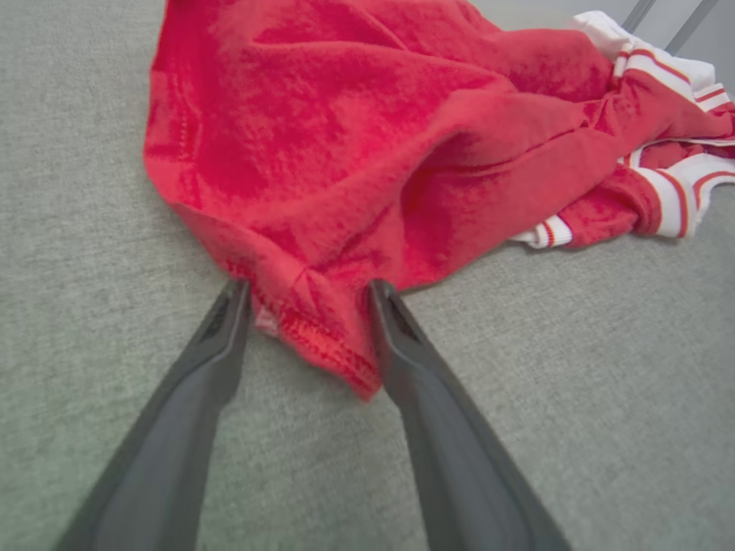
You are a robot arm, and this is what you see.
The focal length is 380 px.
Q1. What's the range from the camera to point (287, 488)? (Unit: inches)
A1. Approx. 3.5 inches.

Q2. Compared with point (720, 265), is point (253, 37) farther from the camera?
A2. No.

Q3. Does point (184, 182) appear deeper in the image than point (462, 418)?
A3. Yes.

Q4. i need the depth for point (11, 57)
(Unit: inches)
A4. Approx. 5.7 inches.

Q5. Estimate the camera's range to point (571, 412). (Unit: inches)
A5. Approx. 4.9 inches.

